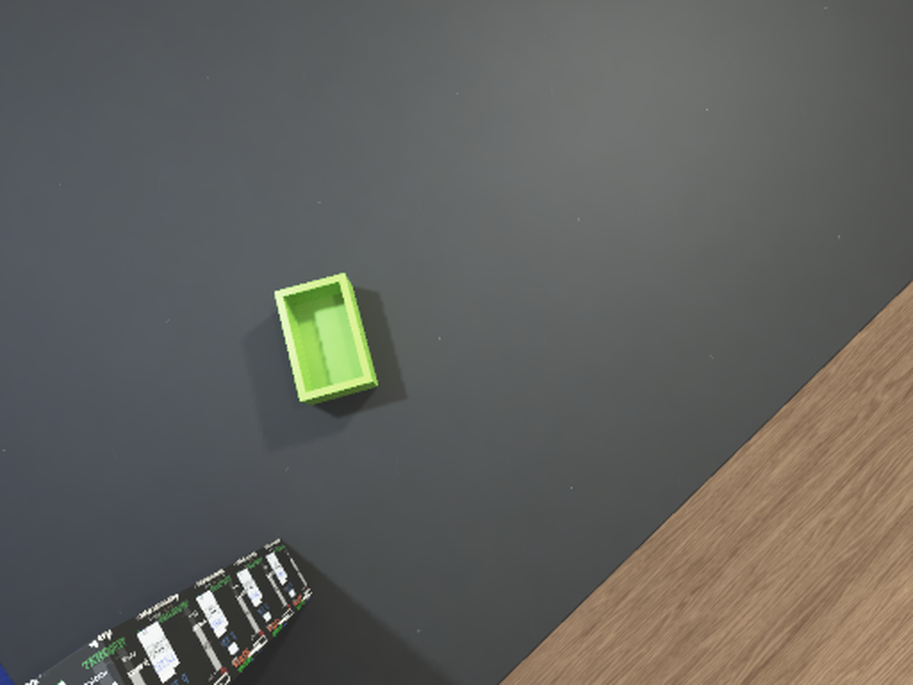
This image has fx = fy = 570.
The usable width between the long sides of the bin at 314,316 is 1.8 inches.
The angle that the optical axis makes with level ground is 80°.
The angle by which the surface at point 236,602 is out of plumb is 0°.
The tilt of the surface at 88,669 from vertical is 90°.
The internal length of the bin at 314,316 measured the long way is 3.2 inches.
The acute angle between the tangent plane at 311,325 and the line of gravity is 90°.
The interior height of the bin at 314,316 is 1.2 inches.
